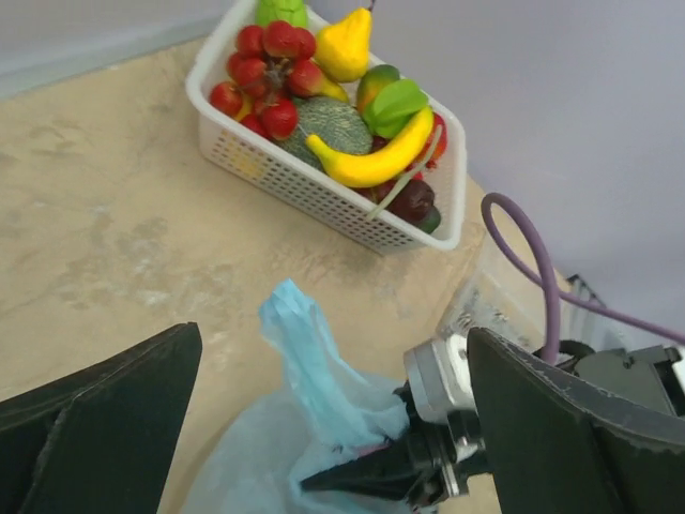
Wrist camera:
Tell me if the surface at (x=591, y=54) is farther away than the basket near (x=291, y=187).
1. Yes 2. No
1
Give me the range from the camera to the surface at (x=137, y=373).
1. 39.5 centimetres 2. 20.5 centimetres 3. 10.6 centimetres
3
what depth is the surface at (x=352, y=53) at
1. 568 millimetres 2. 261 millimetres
1
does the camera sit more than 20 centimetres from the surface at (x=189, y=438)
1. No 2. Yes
2
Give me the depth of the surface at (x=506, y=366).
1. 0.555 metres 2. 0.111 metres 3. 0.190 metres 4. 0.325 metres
2
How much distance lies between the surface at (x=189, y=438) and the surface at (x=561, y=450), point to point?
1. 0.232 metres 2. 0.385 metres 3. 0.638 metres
2
